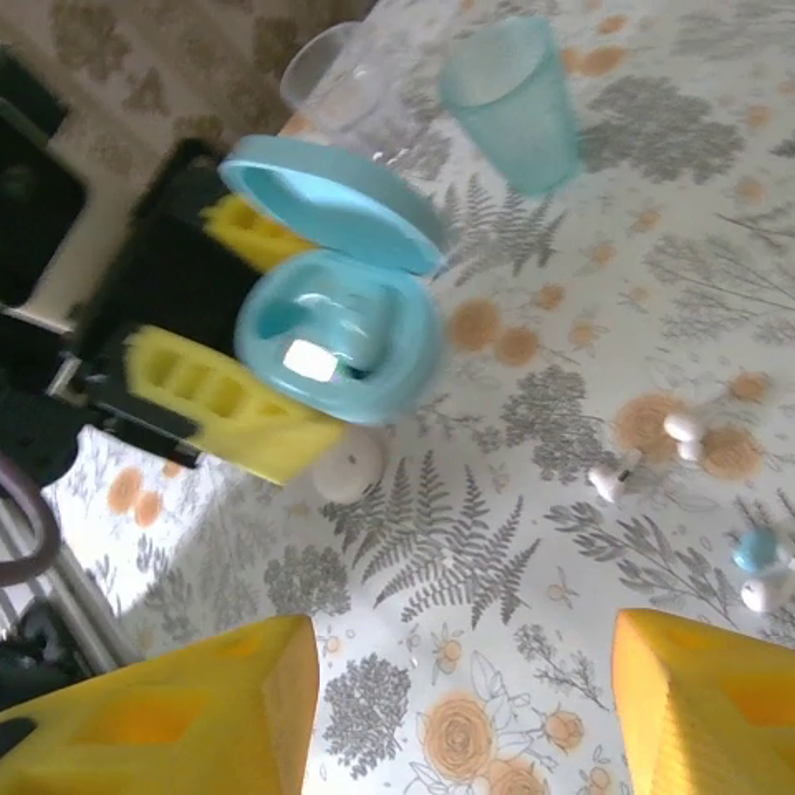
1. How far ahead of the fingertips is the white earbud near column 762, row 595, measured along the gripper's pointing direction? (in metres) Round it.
0.16 m
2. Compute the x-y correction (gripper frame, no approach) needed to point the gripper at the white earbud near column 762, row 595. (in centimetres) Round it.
Right: 14 cm and down: 14 cm
